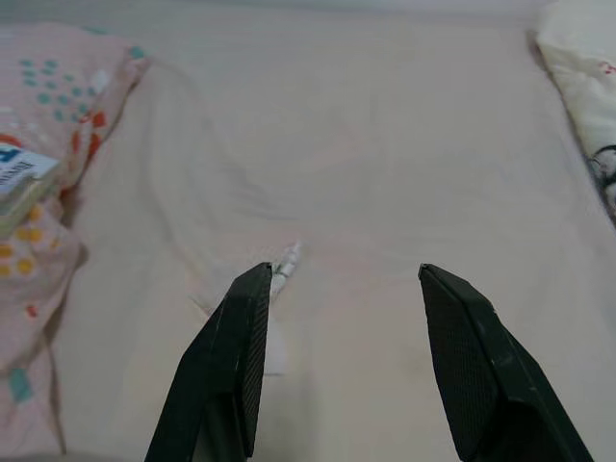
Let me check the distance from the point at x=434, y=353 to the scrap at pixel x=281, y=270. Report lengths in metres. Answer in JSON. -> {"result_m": 0.340}
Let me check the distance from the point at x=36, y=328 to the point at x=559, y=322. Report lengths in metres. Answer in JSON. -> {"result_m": 0.517}
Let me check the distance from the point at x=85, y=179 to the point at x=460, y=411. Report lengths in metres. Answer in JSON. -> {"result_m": 0.571}
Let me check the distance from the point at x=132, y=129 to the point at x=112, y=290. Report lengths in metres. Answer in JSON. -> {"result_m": 0.275}
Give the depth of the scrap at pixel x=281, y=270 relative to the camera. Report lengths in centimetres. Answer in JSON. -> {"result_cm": 43.4}
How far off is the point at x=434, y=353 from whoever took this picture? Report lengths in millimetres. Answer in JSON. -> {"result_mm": 100}
